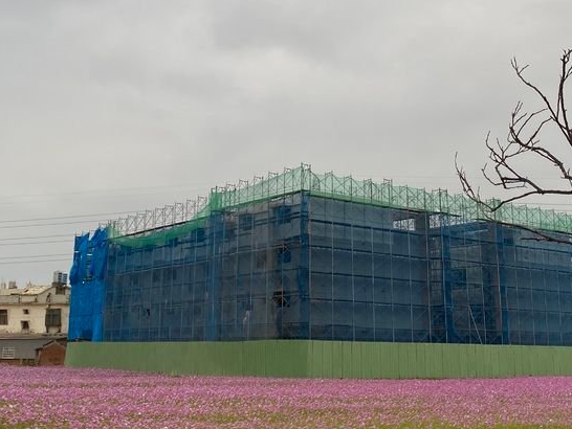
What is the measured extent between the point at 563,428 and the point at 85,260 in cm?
4918

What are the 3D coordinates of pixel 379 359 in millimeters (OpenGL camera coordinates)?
(5140, -7931, -42941)

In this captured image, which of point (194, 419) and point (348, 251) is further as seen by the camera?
point (348, 251)

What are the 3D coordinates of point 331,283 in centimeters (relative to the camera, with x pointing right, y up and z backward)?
(255, -383, -4363)

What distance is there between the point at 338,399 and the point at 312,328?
52.8 ft

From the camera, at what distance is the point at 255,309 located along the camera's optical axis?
45.4m

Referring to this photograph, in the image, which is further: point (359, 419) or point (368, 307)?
point (368, 307)

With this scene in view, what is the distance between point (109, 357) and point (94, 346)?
2593mm

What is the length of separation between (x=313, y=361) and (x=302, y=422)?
20571 mm

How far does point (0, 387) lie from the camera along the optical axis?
94.4ft

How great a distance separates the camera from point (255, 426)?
18555mm

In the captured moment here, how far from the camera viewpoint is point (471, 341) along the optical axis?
49779 mm

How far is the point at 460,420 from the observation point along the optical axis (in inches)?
804

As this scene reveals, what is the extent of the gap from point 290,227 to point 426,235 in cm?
1002

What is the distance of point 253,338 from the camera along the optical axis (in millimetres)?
44890

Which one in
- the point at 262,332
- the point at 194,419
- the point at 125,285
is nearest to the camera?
the point at 194,419

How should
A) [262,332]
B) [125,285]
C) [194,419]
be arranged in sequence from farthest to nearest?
[125,285]
[262,332]
[194,419]

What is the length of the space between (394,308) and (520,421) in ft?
86.0

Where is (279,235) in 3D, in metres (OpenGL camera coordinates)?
(-0.39, -1.22, -44.52)

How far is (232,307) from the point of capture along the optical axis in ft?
155

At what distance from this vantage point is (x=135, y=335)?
186 ft

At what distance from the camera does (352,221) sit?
45685 millimetres

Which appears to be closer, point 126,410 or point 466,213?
point 126,410
